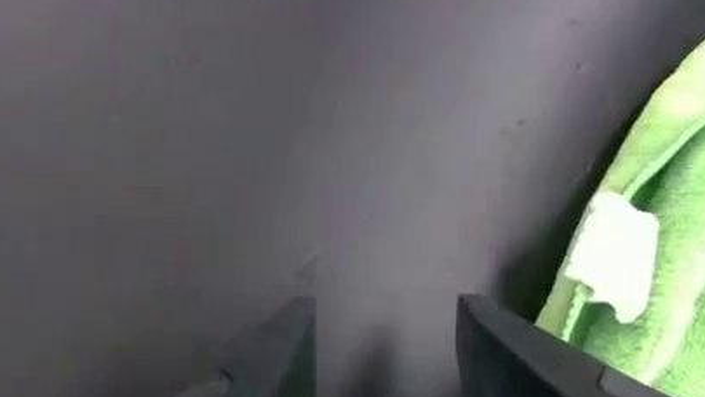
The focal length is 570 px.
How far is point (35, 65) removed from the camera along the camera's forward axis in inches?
6.06

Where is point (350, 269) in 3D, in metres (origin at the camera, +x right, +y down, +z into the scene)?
(-0.001, 0.019, 0.150)

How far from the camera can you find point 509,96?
0.171m

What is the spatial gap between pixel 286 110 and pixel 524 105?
0.071m

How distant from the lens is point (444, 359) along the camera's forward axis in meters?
0.146

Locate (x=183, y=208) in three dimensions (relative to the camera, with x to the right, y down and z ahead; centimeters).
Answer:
(-4.5, 0.3, 14.8)

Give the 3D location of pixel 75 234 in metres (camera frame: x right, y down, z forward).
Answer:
(-0.072, 0.009, 0.143)

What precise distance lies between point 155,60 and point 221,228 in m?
0.053

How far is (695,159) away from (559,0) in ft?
0.217

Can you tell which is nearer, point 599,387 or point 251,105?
point 599,387

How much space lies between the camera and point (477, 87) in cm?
17.1

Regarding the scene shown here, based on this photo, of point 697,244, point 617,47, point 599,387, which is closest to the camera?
point 599,387

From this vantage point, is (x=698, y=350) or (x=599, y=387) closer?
(x=599, y=387)

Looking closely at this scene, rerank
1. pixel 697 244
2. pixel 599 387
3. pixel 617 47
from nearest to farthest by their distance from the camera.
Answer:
pixel 599 387
pixel 697 244
pixel 617 47

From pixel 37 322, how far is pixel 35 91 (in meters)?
0.063

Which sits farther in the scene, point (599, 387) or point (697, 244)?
point (697, 244)

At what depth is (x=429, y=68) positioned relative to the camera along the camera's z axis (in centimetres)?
17.1

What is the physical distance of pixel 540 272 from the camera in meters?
0.157

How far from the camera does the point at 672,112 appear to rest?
16.1cm

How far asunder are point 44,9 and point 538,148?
148mm

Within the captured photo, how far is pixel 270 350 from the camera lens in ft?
0.258

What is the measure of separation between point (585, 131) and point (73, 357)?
6.09 inches

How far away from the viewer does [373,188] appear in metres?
0.157
